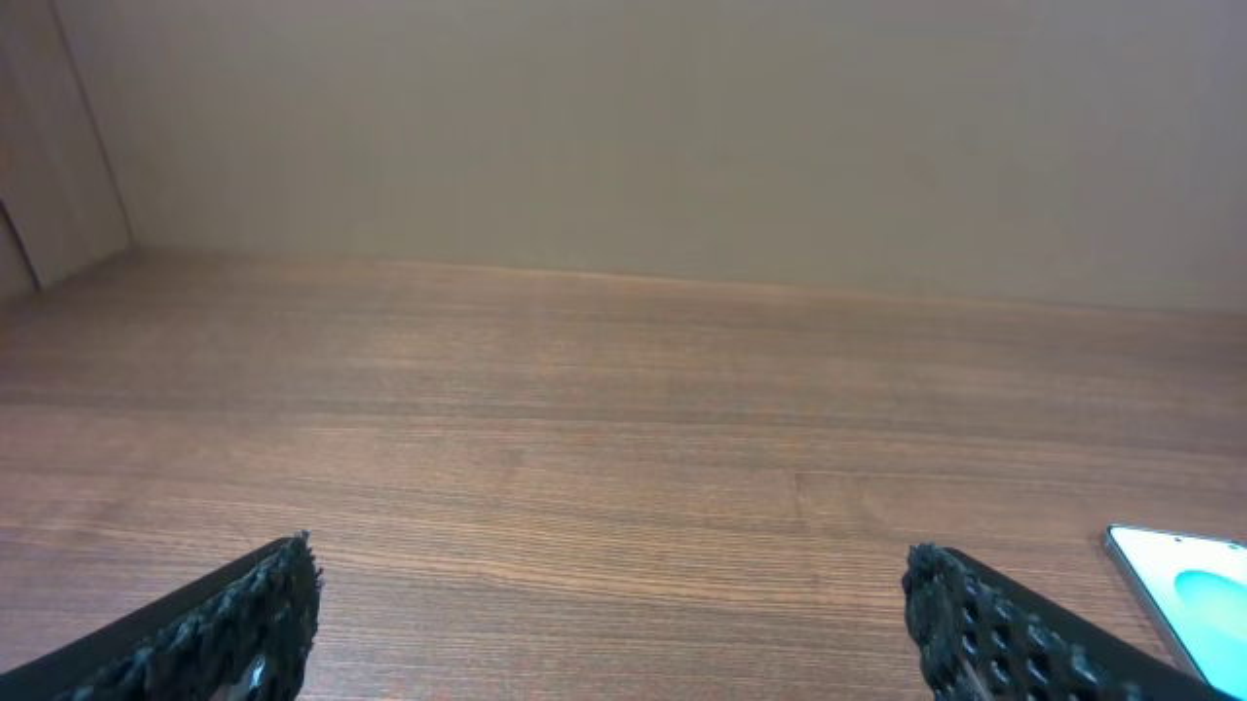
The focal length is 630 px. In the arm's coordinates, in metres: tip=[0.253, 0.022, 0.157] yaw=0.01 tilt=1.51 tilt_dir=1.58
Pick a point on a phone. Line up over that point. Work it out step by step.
Phone: pixel (1183, 571)
Spot straight below the gripper: below the picture
Error right in the picture ≈ 0.289 m
Error up in the picture ≈ 0.156 m
Picture right, in the arm's axes = (cos(yaw), sin(yaw)) = (cos(0.01), sin(0.01)) = (1.000, 0.010)
Picture up, in the arm's axes = (-sin(yaw), cos(yaw)) = (-0.010, 1.000)
Move = error right × picture right + error up × picture up = 0.289 × (1.000, 0.010) + 0.156 × (-0.010, 1.000) = (0.287, 0.159) m
Target = tip + move = (0.253, 0.022) + (0.287, 0.159) = (0.540, 0.181) m
Distance to move = √(0.287² + 0.159²) = 0.328 m
Already lined up (within 0.02 m)? 0.328 ≥ 0.02, so no
